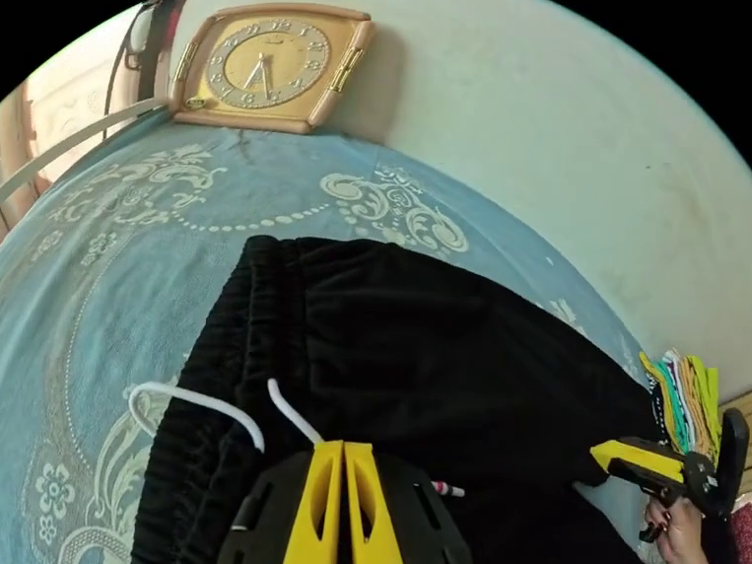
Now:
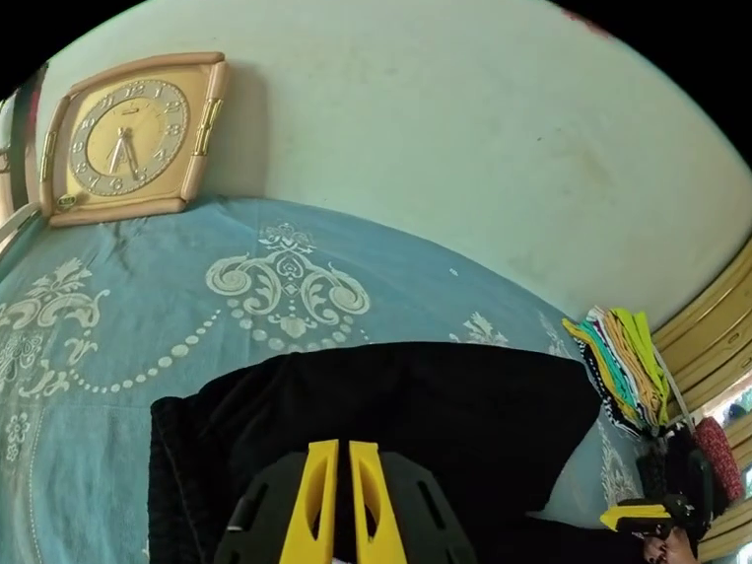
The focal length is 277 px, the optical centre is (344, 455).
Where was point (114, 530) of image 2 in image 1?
[163, 330]
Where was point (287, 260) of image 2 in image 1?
[397, 192]
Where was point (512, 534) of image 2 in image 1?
[563, 494]
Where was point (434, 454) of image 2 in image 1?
[505, 376]
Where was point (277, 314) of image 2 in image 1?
[381, 223]
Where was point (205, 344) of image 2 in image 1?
[309, 221]
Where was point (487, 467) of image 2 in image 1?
[552, 416]
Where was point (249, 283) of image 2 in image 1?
[360, 195]
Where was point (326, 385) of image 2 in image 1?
[418, 275]
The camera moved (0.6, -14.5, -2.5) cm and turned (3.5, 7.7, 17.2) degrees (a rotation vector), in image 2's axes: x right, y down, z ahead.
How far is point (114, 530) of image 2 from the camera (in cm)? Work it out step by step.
In image 1: (163, 330)
Lens distortion: too large to triangulate
Depth by eye ≈ 25.6 cm
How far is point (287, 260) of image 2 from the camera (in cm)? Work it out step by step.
In image 1: (397, 192)
Lens distortion: too large to triangulate
Depth by eye ≈ 52.0 cm
